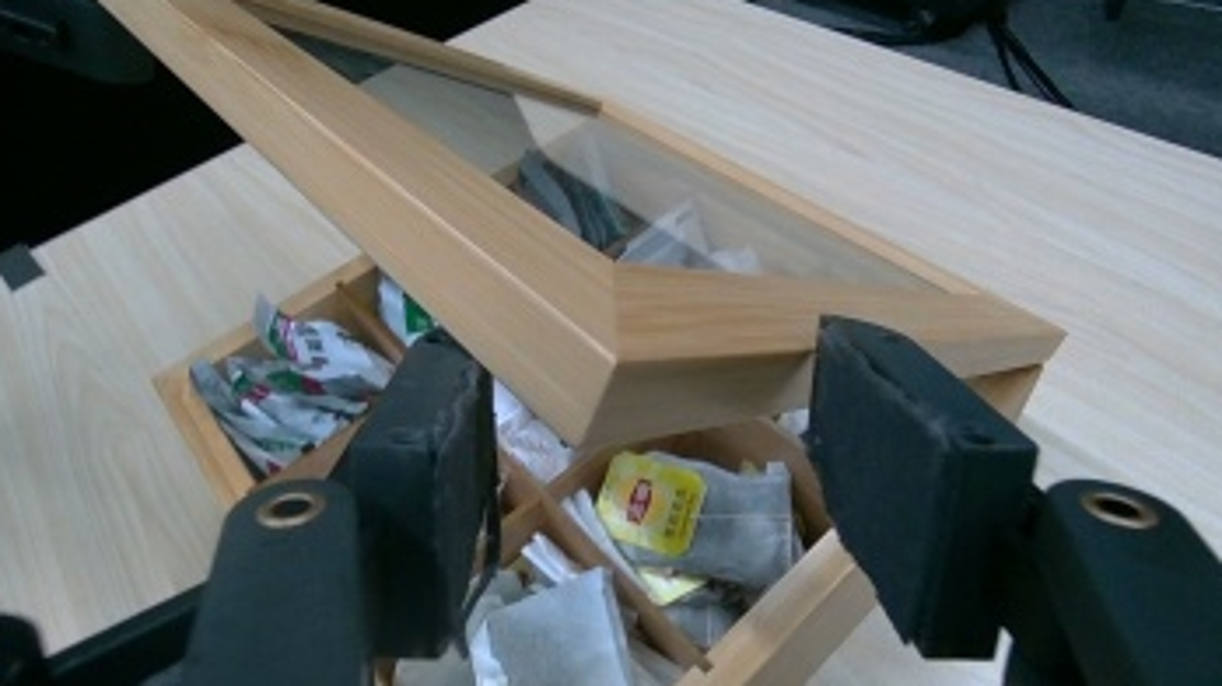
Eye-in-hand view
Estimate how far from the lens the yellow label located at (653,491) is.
approx. 24.6 cm
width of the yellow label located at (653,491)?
approx. 3.0 cm
